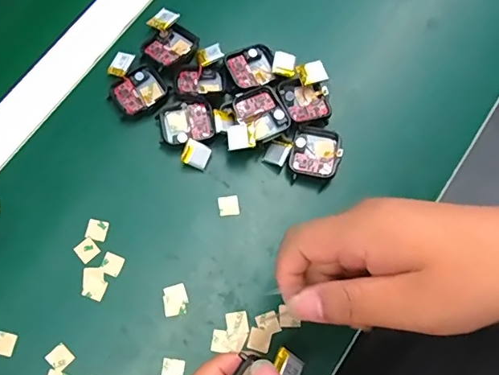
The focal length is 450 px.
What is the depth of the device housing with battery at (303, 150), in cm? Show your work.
Opposite edges: (265, 153), (342, 156)
True span: about 6.2 cm
Span in pixels = sqrt((342 - 265)^2 + (156 - 153)^2) = 77 px
Depth = focal length * true span / span in pixels = 450 * 6.2 / 77 = 36.2 cm
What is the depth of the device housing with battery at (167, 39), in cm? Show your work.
Opposite edges: (149, 19), (187, 63)
True span: about 4.9 cm
Span in pixels = sqrt((187 - 149)^2 + (63 - 19)^2) = 58 px
Depth = focal length * true span / span in pixels = 450 * 4.9 / 58 = 38.0 cm
